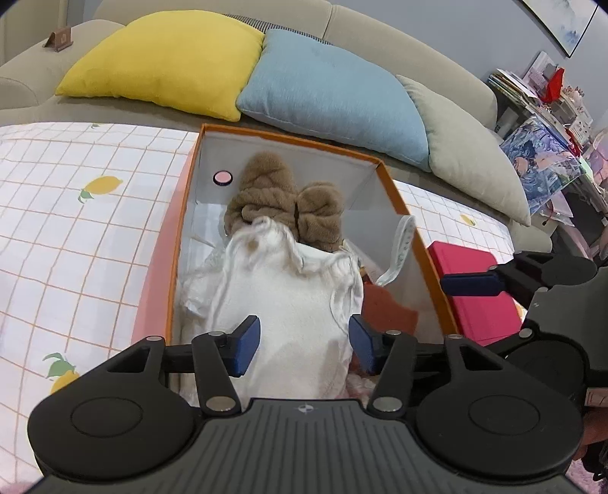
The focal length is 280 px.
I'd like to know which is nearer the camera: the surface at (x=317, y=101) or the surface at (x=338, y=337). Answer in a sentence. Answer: Between the surface at (x=338, y=337) and the surface at (x=317, y=101), the nearer to the camera turns out to be the surface at (x=338, y=337).
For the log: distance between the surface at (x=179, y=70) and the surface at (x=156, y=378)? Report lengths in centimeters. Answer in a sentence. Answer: The actual distance between the surface at (x=179, y=70) and the surface at (x=156, y=378) is close to 50.8 centimeters.
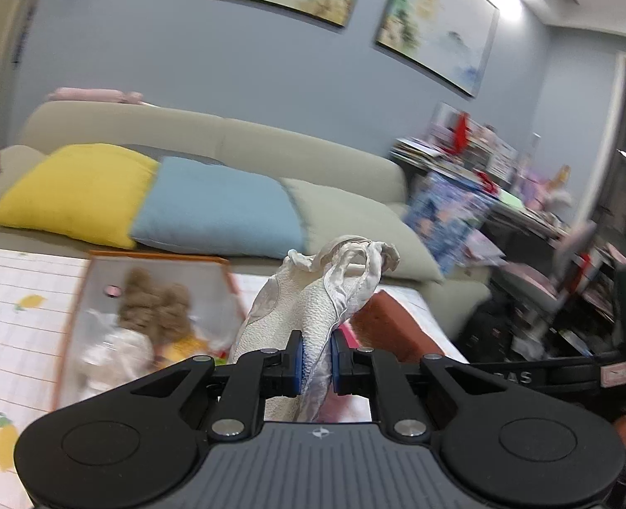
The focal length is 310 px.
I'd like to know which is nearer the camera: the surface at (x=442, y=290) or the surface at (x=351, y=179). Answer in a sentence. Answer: Between the surface at (x=351, y=179) and the surface at (x=442, y=290), the nearer to the camera turns out to be the surface at (x=442, y=290).
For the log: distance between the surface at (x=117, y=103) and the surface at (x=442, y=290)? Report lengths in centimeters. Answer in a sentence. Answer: The actual distance between the surface at (x=117, y=103) and the surface at (x=442, y=290) is close to 154.9 centimeters.
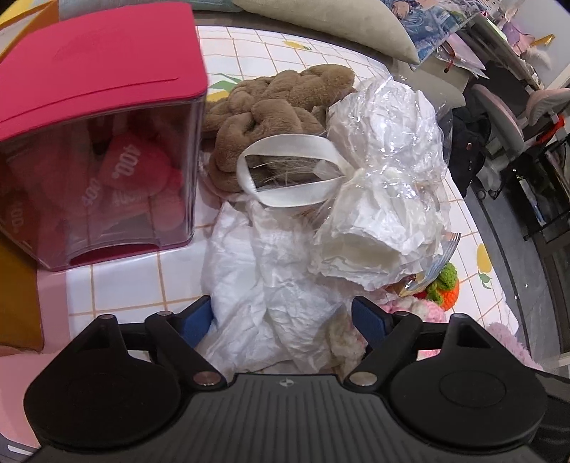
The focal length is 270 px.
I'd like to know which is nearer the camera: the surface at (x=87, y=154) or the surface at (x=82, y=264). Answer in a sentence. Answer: Between the surface at (x=82, y=264) and the surface at (x=87, y=154), the nearer to the camera turns out to be the surface at (x=87, y=154).
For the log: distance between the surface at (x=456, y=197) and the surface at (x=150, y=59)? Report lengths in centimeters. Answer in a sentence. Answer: The actual distance between the surface at (x=456, y=197) and the surface at (x=150, y=59) is close to 36.9 centimeters.
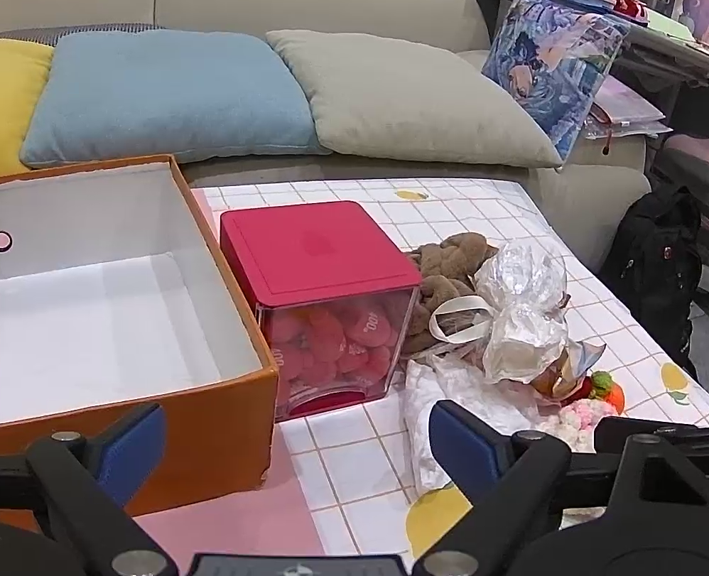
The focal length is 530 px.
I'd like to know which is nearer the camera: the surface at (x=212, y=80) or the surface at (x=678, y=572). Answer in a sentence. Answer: Between the surface at (x=678, y=572) and the surface at (x=212, y=80), the nearer to the camera turns out to be the surface at (x=678, y=572).
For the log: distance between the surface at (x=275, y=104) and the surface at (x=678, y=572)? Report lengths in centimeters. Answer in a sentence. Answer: The actual distance between the surface at (x=275, y=104) and the surface at (x=678, y=572) is close to 74.8 centimeters.
